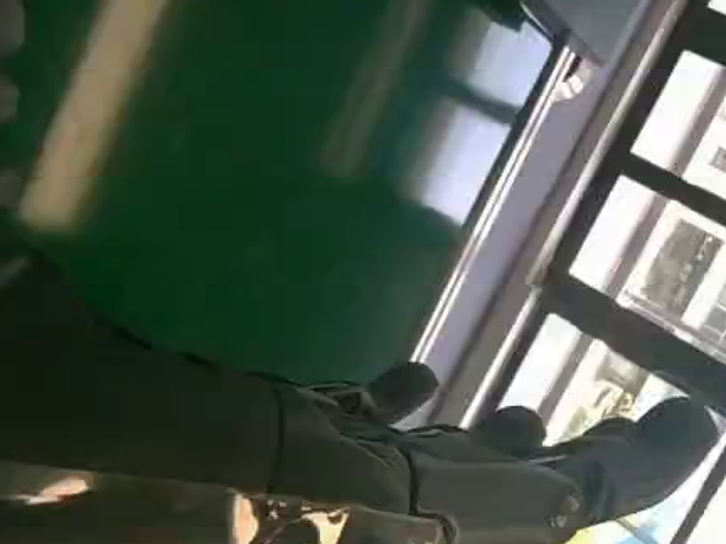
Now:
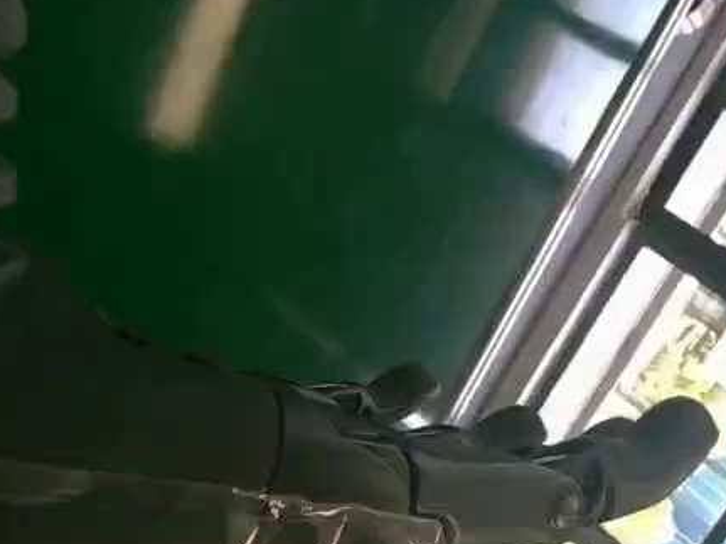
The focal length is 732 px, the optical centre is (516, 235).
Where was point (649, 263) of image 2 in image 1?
[557, 329]
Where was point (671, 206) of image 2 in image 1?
[574, 271]
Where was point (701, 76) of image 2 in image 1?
[596, 144]
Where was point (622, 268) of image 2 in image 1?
[530, 335]
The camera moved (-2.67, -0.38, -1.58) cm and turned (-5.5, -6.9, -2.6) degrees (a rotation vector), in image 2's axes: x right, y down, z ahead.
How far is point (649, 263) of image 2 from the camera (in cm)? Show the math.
Match in image 1: (557, 329)
Lens distortion: small
With the camera's turn undone = (557, 329) rotated by (5.5, 6.9, 2.6) degrees = (643, 263)
Disparity in x = 643 − 649 = -6 px, too small to triangulate
Depth by eye ≈ 336.3 cm
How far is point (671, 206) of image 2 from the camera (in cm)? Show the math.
Match in image 1: (574, 271)
Lens distortion: small
With the camera's turn undone = (574, 271) rotated by (5.5, 6.9, 2.6) degrees = (664, 205)
Disparity in x = 664 − 671 = -7 px, too small to triangulate
Depth by eye ≈ 327.9 cm
